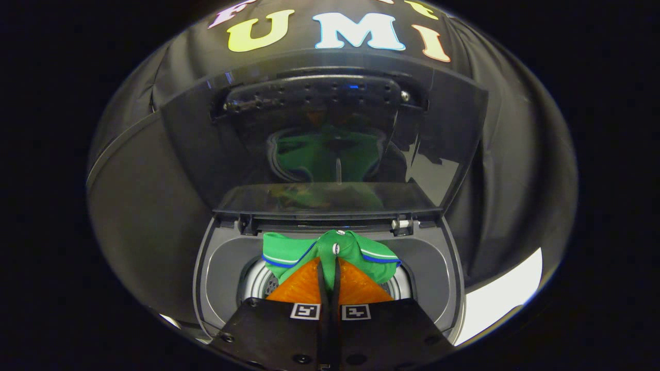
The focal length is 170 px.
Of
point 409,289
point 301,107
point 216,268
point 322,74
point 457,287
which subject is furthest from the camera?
point 409,289

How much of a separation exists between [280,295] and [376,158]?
0.153 m

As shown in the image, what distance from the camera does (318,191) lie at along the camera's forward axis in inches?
7.56

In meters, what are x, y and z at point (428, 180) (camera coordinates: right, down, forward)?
(0.113, -0.018, 0.181)

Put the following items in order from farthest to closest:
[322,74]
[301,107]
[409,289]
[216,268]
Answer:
[409,289] > [216,268] > [301,107] > [322,74]

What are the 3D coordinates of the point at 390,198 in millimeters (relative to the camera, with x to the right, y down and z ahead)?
(70, 8, 202)

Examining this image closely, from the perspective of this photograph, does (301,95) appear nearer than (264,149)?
Yes

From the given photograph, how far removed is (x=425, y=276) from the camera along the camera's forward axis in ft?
0.670

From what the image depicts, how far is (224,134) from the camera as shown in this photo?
13.6cm

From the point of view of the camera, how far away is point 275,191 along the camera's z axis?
0.192 metres

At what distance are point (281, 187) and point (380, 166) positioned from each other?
11.2 cm

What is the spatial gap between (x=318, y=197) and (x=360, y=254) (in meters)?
0.092

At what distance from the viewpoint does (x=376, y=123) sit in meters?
0.130

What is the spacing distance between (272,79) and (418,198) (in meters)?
0.222

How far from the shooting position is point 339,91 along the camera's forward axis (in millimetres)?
107

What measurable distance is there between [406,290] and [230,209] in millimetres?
324

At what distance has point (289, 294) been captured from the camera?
0.261ft

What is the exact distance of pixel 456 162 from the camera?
162mm

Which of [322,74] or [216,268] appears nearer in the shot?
[322,74]

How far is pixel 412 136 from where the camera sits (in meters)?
0.139

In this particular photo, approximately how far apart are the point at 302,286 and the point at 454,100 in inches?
8.51

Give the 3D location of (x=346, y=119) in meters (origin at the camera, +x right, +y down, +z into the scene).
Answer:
(0.010, -0.070, 0.128)

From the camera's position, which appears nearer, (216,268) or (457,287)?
(457,287)
